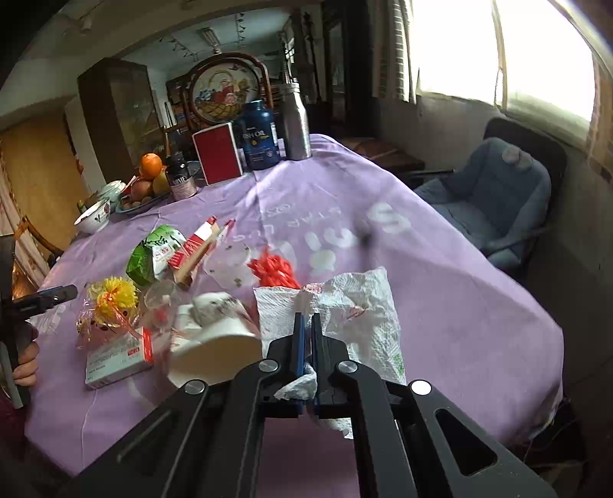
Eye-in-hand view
Of the two, the point at (146, 330) and the point at (249, 225), the farther is the point at (249, 225).
Of the two, the point at (206, 164) and the point at (421, 187), the farther is the point at (421, 187).
Of the two, the point at (510, 236) and the point at (266, 383), the farther is the point at (510, 236).
The distance separating the point at (249, 225) and the point at (421, 187) is roughly 84.0 cm.
Relative to the camera, the point at (427, 197) sits at a depth of 87.4 cm.
